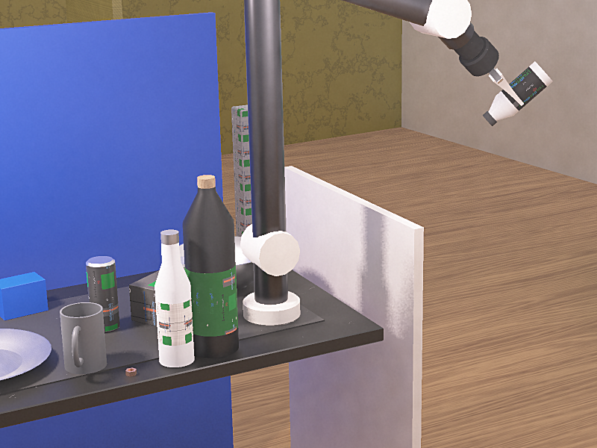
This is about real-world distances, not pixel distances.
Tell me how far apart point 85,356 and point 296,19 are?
458.7 centimetres

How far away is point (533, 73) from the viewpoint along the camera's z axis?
2.197 m

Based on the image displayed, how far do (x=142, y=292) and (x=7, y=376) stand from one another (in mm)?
323

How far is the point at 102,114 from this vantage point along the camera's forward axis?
2510 mm

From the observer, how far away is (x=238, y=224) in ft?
11.766

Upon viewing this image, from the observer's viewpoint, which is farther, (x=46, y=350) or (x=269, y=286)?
(x=269, y=286)

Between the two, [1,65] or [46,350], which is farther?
[1,65]

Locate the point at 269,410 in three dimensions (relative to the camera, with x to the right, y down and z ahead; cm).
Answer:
(-8.2, 53.4, 322.5)

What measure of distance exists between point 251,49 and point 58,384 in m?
0.655

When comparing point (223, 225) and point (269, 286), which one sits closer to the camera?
point (223, 225)

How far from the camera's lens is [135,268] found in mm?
2642

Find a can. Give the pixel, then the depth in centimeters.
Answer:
(104, 289), 203.2 centimeters

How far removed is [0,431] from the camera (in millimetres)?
2591

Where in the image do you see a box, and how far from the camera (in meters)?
(22, 296), 2.138 meters

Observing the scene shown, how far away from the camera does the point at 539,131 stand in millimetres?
5761

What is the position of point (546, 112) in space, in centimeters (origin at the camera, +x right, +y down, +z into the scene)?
(125.6, -56.5, 569.4)

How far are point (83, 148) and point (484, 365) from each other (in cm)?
156.2

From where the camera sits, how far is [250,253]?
2.066 metres

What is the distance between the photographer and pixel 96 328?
188.1 centimetres
